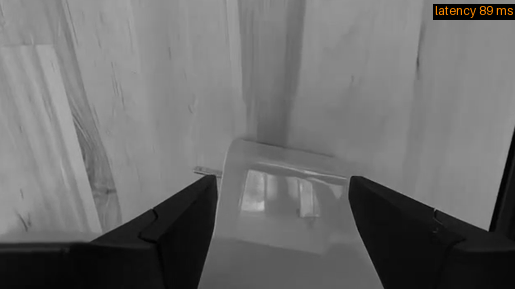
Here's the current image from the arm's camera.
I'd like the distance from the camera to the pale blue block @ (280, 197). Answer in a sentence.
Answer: Measured from the camera, the pale blue block @ (280, 197) is 135 mm away.
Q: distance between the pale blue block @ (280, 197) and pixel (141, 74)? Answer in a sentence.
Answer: In the real scene, the pale blue block @ (280, 197) and pixel (141, 74) are separated by 100 mm, point to point.
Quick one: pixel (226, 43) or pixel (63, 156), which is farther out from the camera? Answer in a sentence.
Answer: From the camera's viewpoint, the farther of pixel (63, 156) and pixel (226, 43) is pixel (63, 156).
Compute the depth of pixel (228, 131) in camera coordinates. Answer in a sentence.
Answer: The depth of pixel (228, 131) is 155 mm.
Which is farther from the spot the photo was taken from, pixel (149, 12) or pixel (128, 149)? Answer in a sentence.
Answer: Of the pair pixel (149, 12) and pixel (128, 149), the one farther out is pixel (128, 149).
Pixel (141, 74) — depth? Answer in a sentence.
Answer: The distance between the camera and pixel (141, 74) comes out to 147 mm.
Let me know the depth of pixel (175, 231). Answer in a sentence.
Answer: From where the picture was taken, pixel (175, 231) is about 68 mm away.
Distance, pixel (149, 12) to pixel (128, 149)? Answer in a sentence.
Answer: In the real scene, pixel (149, 12) and pixel (128, 149) are separated by 78 mm, point to point.
